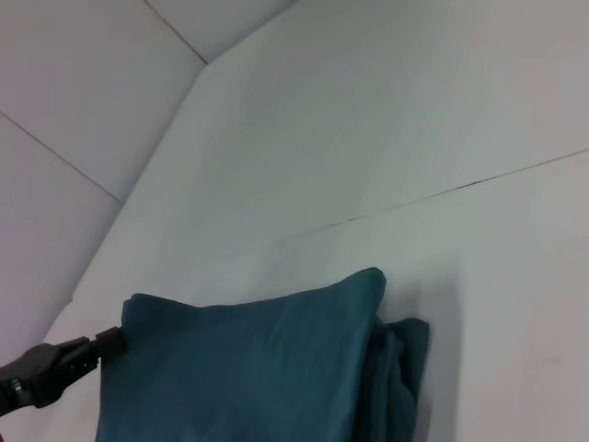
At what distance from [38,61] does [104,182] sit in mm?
228

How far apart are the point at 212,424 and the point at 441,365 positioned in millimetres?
196

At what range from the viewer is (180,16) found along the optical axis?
1.117m

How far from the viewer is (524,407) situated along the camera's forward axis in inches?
11.18

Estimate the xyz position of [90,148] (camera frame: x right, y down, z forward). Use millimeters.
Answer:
(-373, -134, 1002)

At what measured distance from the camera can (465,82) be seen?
498 millimetres

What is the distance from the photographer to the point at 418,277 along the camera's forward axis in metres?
0.390

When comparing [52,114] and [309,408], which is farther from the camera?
[52,114]

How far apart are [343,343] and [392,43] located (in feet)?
1.301

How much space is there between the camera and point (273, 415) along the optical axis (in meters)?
0.398

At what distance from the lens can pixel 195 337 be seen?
52.6cm

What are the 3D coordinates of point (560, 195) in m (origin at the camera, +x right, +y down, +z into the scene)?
(0.162, -0.017, 0.350)

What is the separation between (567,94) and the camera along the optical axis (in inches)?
15.77

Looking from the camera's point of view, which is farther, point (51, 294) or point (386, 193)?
point (51, 294)

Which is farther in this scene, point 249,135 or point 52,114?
point 52,114

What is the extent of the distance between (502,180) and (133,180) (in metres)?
0.808

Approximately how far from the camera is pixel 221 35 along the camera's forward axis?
3.700 feet

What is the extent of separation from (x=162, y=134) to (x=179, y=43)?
205 mm

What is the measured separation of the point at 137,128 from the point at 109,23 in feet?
0.655

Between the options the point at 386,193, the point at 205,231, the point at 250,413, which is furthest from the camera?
the point at 205,231

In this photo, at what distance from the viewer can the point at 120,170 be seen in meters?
1.038

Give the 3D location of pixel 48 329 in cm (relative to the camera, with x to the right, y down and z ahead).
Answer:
(-40.2, 16.9, 90.0)

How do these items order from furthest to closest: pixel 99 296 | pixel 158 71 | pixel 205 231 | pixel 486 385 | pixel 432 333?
pixel 158 71, pixel 99 296, pixel 205 231, pixel 432 333, pixel 486 385
